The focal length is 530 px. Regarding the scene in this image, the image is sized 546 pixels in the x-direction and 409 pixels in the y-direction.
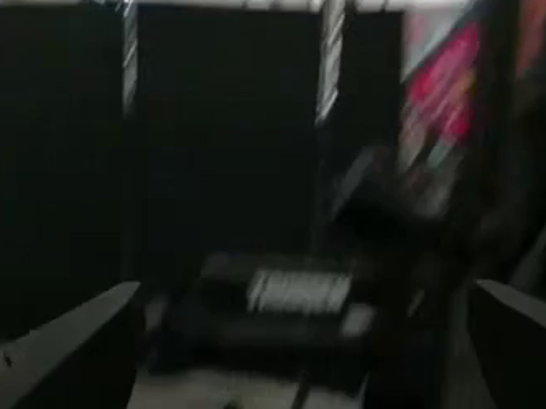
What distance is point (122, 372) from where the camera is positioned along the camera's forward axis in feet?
0.30

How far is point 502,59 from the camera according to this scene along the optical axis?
268 mm

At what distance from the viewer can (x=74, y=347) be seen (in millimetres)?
76

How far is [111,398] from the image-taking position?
0.290ft

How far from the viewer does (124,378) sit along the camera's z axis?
0.09m

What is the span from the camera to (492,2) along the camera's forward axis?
0.27 m

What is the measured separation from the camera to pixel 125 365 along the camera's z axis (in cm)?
9.4

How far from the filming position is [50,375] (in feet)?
0.22
